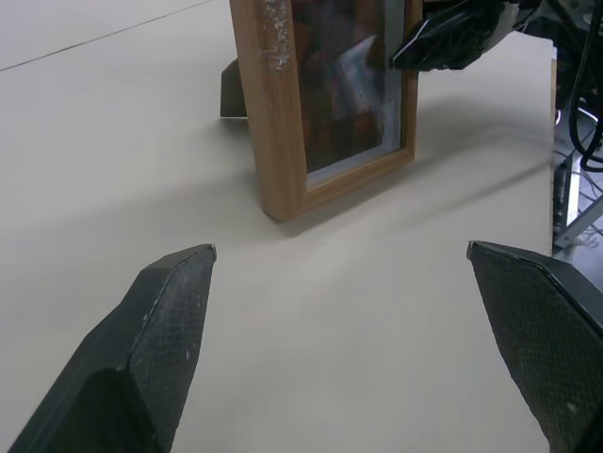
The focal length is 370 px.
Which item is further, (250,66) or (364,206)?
(364,206)

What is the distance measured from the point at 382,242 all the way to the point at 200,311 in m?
0.15

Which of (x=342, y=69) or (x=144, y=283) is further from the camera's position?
(x=342, y=69)

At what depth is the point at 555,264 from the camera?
2.93 inches

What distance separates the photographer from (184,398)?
0.07 meters

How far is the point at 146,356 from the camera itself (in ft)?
0.20

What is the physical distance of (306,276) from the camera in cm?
18.9

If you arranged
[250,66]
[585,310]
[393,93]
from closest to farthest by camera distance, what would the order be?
[585,310]
[250,66]
[393,93]

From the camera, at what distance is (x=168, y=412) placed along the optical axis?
0.07 meters

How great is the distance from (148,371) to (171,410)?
1.3 centimetres

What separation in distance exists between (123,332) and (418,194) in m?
0.22

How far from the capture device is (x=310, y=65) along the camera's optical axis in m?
0.18

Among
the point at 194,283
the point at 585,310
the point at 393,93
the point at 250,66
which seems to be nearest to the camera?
the point at 585,310

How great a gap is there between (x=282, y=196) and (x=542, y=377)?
14.3 cm

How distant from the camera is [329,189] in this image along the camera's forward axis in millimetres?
211

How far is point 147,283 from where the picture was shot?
71 millimetres

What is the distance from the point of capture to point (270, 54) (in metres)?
0.16

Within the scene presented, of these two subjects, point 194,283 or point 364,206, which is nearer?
point 194,283

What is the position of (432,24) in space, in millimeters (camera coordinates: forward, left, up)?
(204, -73, 114)

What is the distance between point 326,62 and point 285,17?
0.123 ft

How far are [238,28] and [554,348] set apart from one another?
160mm

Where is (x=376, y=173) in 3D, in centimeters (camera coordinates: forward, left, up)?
(23.3, -4.7, 3.4)

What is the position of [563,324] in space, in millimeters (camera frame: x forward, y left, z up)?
(65, -47, -17)
